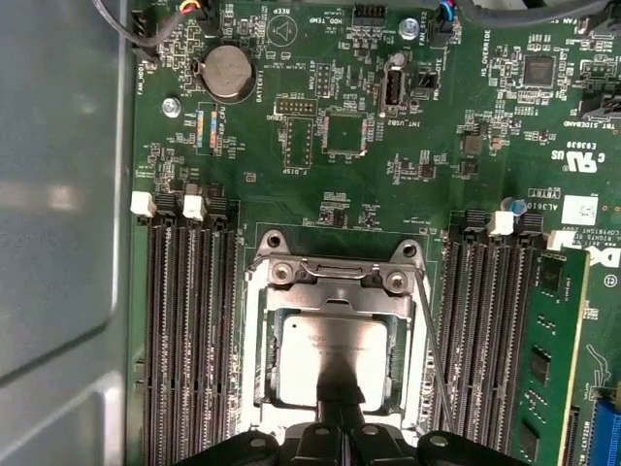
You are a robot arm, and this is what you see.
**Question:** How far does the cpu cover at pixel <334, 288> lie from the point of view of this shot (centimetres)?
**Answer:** The depth is 15.5 cm.

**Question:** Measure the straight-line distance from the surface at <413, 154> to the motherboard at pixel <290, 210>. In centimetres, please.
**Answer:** Somewhere around 5.5 cm.

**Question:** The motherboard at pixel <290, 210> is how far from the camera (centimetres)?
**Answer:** 16.0 cm.

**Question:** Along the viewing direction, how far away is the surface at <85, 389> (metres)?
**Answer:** 0.145 m or so.

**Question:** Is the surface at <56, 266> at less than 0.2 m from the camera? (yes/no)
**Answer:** Yes.

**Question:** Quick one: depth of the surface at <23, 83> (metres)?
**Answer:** It's roughly 0.107 m from the lens.

